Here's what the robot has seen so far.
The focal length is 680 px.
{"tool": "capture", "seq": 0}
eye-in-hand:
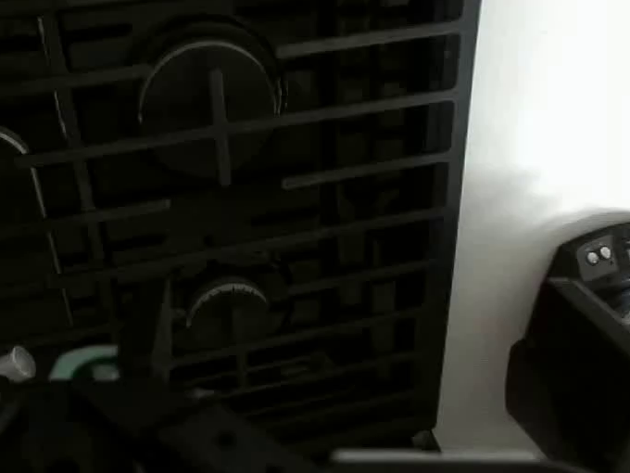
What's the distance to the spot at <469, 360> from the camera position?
roughly 701 millimeters
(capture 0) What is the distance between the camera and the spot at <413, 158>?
roughly 531 millimeters
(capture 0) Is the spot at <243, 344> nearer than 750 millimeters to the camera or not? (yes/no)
yes
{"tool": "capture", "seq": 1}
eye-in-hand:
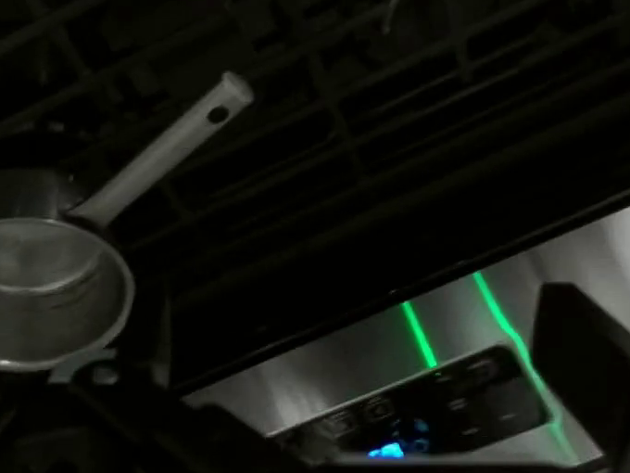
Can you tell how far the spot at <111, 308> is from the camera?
roughly 516 millimeters
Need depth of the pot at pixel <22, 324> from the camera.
roughly 533 millimeters
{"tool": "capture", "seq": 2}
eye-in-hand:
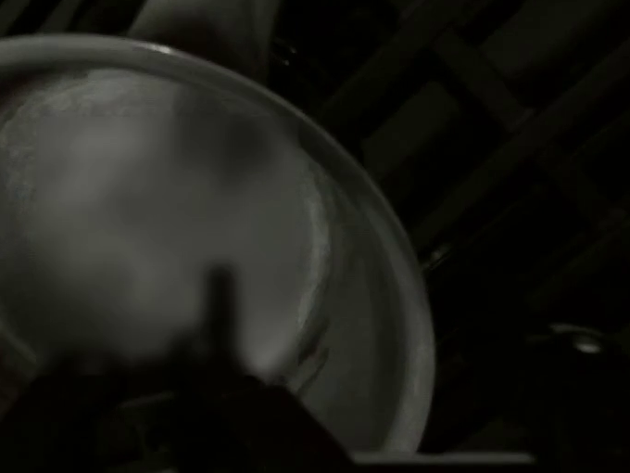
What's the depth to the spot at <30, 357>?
roughly 224 millimeters
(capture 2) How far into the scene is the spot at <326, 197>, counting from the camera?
roughly 212 millimeters
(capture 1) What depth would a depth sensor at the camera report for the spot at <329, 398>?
roughly 646 millimeters
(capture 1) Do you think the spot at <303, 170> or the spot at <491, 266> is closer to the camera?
the spot at <303, 170>
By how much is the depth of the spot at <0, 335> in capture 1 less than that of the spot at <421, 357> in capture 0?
141 millimeters
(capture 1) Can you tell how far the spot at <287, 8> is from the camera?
roughly 460 millimeters
